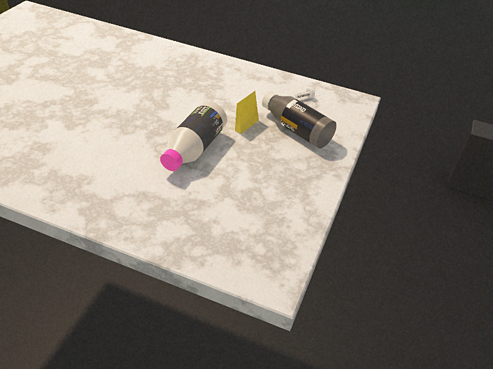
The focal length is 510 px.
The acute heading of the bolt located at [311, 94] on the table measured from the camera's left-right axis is 27°.
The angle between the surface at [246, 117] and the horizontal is 76°.
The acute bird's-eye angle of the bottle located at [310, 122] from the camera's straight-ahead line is 49°.
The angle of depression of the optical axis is 43°.
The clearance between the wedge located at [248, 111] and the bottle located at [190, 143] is 17 millimeters.
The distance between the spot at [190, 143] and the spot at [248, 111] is 144 millimeters.
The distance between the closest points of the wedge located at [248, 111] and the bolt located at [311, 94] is 93 millimeters.
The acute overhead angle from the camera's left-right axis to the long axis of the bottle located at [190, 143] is 65°.
